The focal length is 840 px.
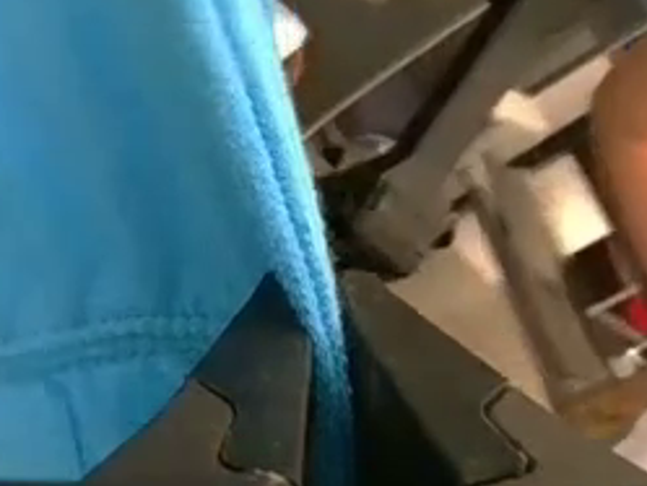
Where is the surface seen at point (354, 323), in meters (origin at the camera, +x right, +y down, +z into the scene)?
(0.003, 0.008, 0.090)

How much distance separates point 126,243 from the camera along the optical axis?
12.8cm

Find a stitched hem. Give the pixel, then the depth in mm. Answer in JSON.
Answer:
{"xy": [81, 349], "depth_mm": 135}

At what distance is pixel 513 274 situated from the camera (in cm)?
252.0

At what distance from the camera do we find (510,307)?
254.4 centimetres

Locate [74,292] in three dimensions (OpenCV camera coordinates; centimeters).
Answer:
(-4.1, 0.8, 13.5)

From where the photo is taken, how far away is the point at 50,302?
0.138 m

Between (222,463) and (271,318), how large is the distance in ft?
0.097

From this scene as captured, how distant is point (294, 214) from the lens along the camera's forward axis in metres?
0.092

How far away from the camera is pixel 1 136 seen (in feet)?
0.446

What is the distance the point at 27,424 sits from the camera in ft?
0.454

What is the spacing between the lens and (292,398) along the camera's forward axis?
0.238 ft
